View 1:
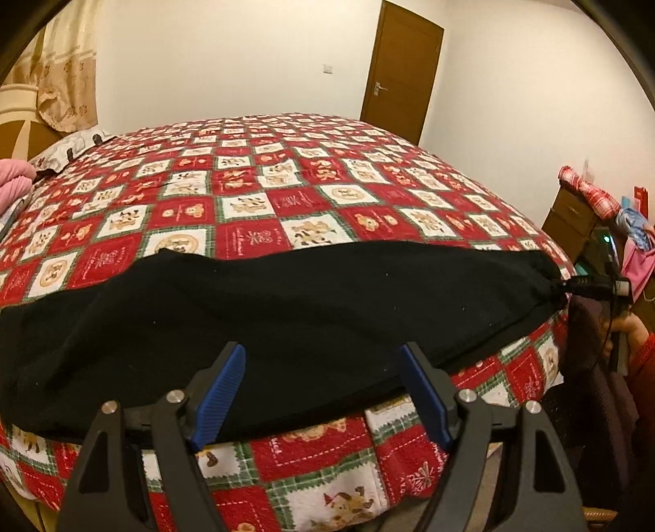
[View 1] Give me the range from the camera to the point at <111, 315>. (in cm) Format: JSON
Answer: {"result_cm": 14.5}
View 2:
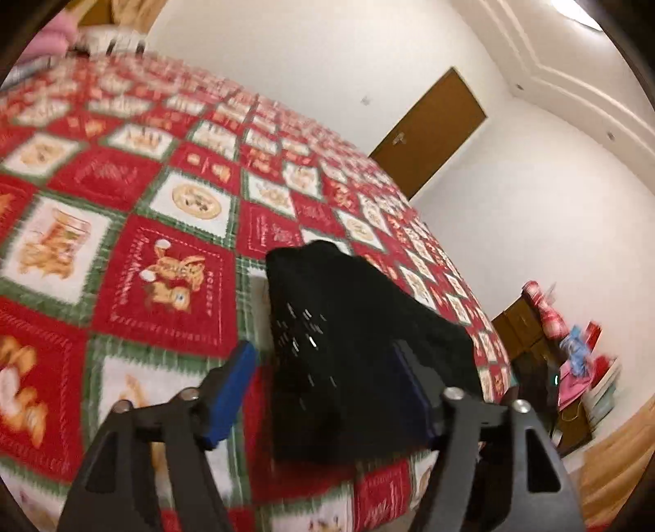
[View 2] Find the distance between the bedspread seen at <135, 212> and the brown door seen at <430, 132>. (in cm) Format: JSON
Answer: {"result_cm": 296.5}
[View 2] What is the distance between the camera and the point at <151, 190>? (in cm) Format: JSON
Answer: {"result_cm": 17.2}
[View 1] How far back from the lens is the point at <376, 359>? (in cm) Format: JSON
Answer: {"result_cm": 18.7}
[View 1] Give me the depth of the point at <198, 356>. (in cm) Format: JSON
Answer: {"result_cm": 15.9}
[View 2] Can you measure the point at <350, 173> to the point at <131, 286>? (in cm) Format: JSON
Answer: {"result_cm": 68.7}
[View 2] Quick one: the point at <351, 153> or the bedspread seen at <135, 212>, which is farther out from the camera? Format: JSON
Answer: {"result": "point at <351, 153>"}
